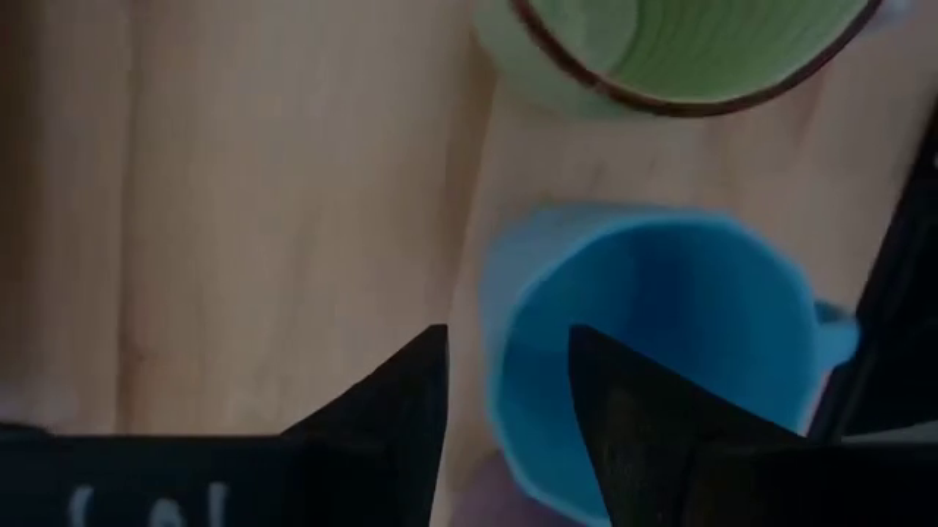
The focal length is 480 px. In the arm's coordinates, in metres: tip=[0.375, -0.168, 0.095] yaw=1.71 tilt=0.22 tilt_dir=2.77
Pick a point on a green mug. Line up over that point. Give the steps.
Green mug: at (620, 43)
Going straight down, the gripper lands at: (472, 277)
Error right in the image: about 0.055 m
Error up in the image: about 0.093 m
Image right, in the arm's axes = (cos(yaw), sin(yaw)) = (cos(1.71), sin(1.71)) = (-0.139, 0.990)
Image up, in the arm's axes = (-sin(yaw), cos(yaw)) = (-0.990, -0.139)
Move = error right * image right + error up * image up = 0.055 * (-0.139, 0.990) + 0.093 * (-0.990, -0.139) = (-0.100, 0.042) m
Goal = tip + move = (0.375, -0.168) + (-0.100, 0.042) = (0.275, -0.126) m
Distance to move = sqrt((-0.100)^2 + 0.042^2) = 0.108 m
Lined up before the move (within 0.02 m)? 0.108 >= 0.02, so no
